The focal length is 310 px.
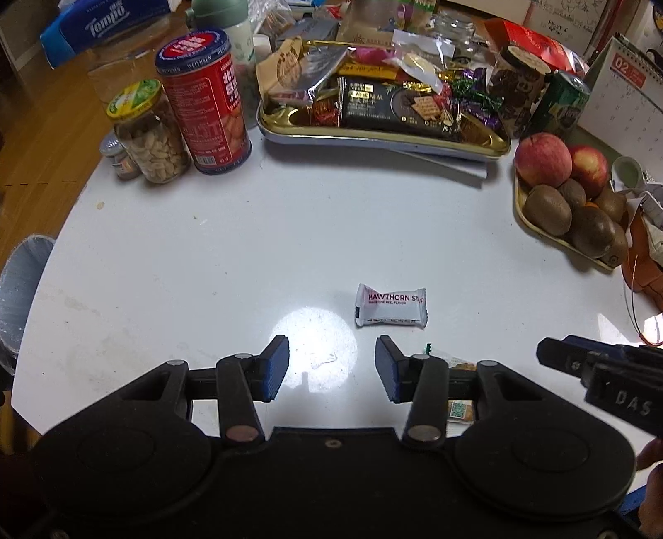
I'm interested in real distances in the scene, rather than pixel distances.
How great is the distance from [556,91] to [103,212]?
611mm

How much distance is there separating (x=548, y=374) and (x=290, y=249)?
0.970ft

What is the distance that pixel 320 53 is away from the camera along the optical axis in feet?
1.057

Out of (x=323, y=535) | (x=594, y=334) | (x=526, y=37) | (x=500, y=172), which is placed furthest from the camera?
(x=526, y=37)

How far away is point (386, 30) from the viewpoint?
388 millimetres

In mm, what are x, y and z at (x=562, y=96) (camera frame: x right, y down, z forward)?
(294, -224, 268)

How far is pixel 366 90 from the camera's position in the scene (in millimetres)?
287

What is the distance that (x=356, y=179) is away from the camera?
336 mm

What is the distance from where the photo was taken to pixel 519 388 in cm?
7.6

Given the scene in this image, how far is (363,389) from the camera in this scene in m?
0.245

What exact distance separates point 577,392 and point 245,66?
51.6 centimetres

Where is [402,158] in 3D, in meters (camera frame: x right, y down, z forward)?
(0.082, -0.135, 0.353)

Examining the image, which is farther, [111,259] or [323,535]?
[111,259]

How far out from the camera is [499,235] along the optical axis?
314 mm

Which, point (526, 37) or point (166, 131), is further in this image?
point (526, 37)

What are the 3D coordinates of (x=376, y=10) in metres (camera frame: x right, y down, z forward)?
(0.069, -0.430, 0.373)

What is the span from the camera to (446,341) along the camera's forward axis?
0.264m

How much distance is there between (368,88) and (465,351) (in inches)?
11.13

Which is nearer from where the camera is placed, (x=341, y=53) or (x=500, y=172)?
(x=341, y=53)

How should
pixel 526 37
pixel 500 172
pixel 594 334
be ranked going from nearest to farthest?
1. pixel 594 334
2. pixel 500 172
3. pixel 526 37

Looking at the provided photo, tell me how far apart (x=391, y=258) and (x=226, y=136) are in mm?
215

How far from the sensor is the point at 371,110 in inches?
11.31

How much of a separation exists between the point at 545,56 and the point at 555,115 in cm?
26.7
